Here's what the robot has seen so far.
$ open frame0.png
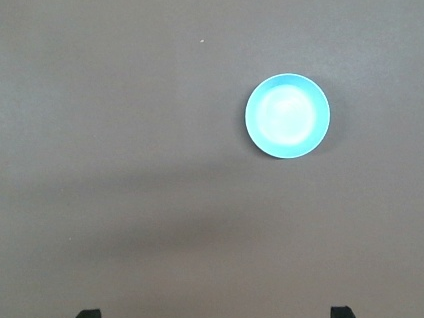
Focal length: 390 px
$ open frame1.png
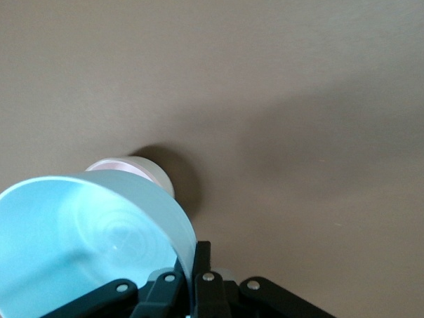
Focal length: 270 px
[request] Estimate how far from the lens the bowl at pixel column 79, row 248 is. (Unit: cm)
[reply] 18.4
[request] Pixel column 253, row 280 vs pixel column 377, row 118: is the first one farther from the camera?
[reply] No.
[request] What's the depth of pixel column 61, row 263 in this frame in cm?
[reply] 17.7
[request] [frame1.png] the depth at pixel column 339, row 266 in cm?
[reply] 33.2
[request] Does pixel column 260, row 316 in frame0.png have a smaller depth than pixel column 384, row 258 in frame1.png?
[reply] No.
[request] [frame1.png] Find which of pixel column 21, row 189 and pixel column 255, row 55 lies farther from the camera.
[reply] pixel column 255, row 55
